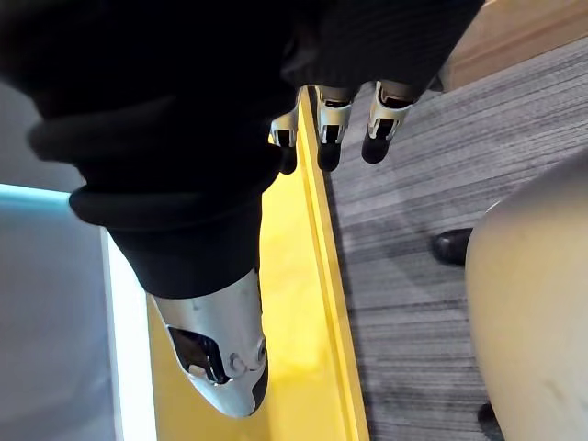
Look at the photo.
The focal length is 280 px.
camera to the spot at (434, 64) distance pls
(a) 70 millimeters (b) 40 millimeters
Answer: (a)
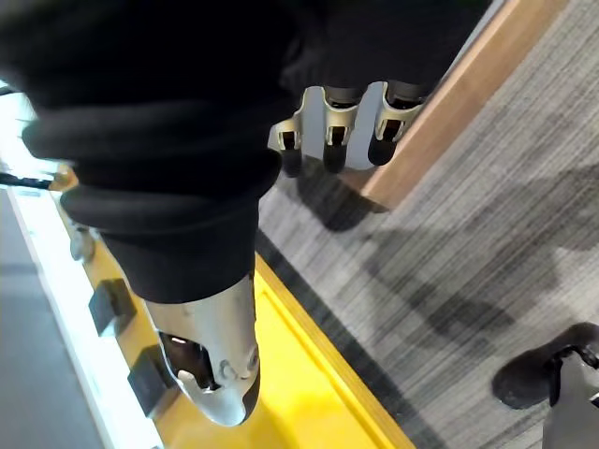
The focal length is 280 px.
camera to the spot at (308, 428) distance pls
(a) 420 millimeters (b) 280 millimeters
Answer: (a)
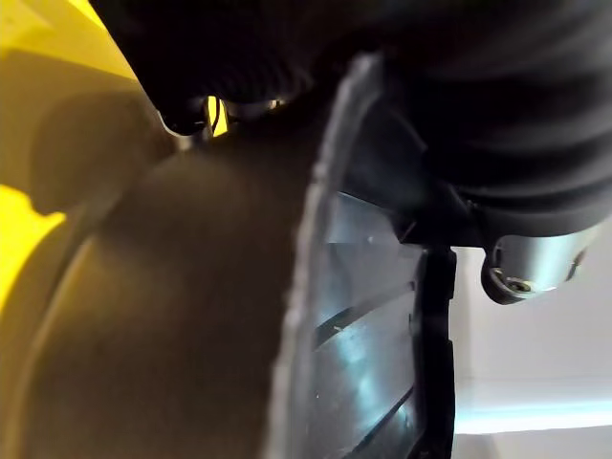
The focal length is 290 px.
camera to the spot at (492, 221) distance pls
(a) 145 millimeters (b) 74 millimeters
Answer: (b)
